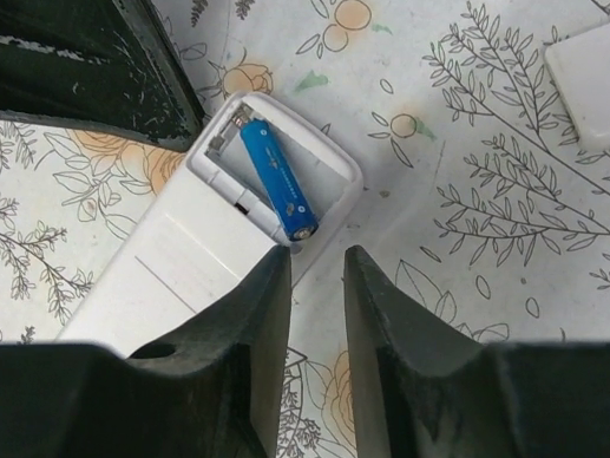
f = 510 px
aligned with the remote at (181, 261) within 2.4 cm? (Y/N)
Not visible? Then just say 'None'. N.
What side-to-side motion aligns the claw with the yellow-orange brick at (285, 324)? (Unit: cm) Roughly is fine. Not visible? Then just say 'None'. None
